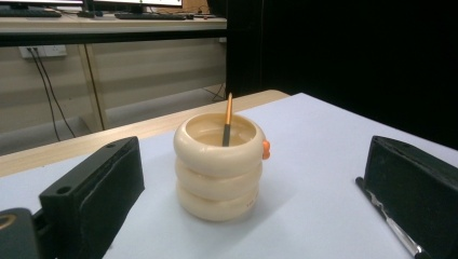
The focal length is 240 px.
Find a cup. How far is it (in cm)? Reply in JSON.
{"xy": [218, 167], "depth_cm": 22.5}
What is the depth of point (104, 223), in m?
0.066
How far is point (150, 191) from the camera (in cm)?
30.1
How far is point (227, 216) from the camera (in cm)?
25.7
